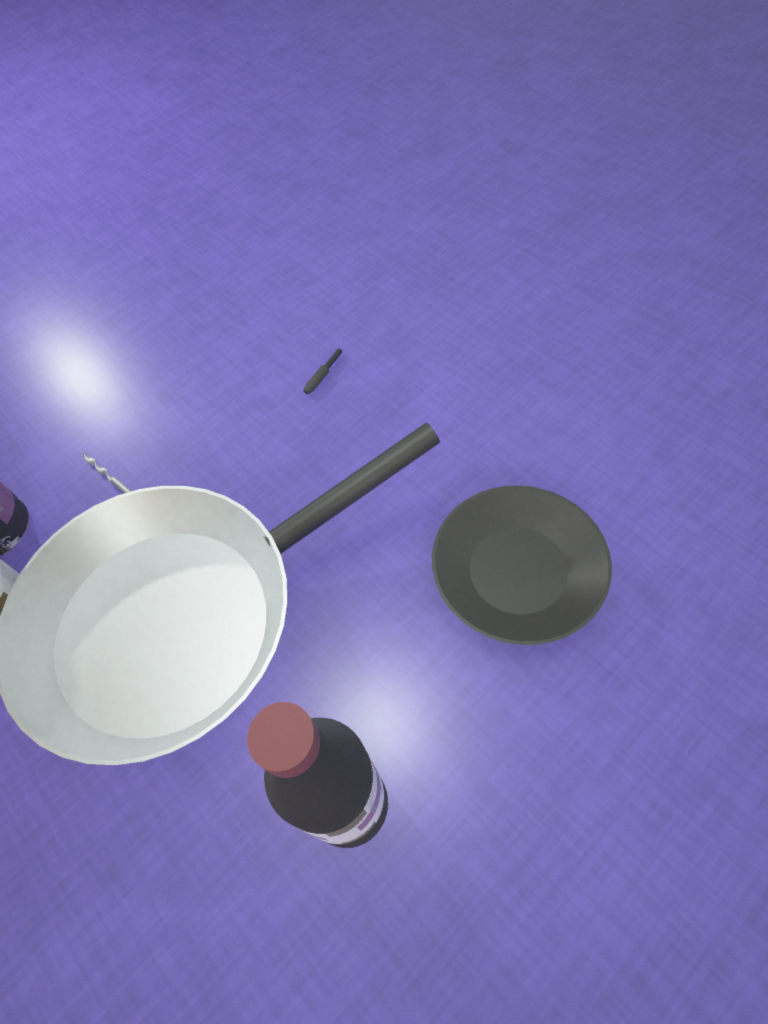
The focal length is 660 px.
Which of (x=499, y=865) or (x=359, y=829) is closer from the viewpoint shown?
(x=359, y=829)

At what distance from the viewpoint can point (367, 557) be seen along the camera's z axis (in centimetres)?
59.4

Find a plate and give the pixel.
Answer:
(521, 565)

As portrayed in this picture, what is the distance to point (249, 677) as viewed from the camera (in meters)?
0.528

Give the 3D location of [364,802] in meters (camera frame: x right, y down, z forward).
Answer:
(-0.011, 0.165, 0.376)

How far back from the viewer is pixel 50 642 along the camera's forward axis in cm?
56.9

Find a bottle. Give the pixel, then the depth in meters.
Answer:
(318, 775), 0.320 meters

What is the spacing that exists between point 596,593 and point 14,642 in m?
0.480

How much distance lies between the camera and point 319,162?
91.2 centimetres

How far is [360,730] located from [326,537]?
0.581 feet

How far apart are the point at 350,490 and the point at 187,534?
16.9 cm

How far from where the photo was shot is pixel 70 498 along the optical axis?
2.150 ft

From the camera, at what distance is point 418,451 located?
0.569 metres

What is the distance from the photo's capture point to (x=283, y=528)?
56.2 centimetres

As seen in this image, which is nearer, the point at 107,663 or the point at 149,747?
the point at 149,747

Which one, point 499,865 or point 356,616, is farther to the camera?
point 356,616

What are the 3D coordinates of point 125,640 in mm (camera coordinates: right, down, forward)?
(-223, 111, 568)

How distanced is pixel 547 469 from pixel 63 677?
1.531 feet

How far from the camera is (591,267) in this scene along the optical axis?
76.1 cm
